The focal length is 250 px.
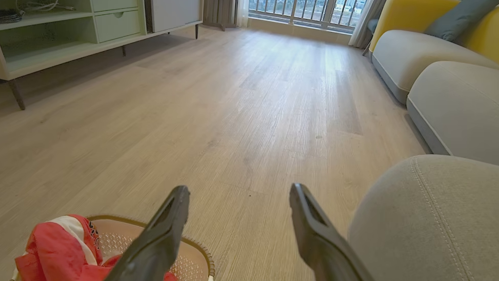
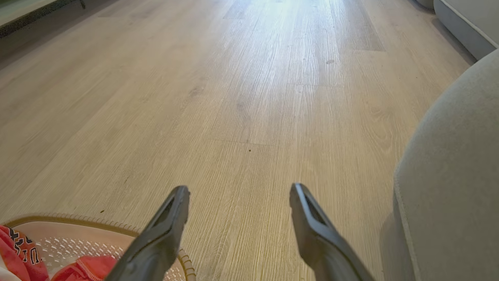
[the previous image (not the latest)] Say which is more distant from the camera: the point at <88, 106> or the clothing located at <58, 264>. the point at <88, 106>
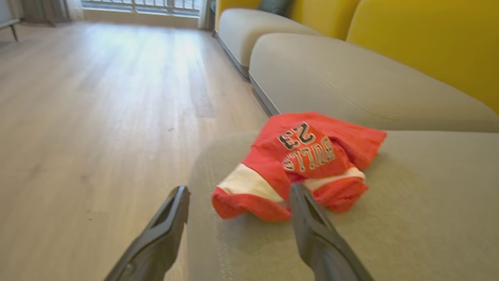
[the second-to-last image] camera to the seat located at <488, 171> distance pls 0.7 feet
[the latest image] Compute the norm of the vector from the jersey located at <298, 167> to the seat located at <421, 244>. 0.5 feet
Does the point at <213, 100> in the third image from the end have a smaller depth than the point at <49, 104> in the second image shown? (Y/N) N
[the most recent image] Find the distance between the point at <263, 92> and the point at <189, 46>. 4.8 feet
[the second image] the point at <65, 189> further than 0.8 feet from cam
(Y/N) Y
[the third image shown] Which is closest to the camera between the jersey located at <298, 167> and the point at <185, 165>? the jersey located at <298, 167>
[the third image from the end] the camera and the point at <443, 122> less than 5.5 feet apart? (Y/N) Y
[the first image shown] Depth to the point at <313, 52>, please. 9.3 feet
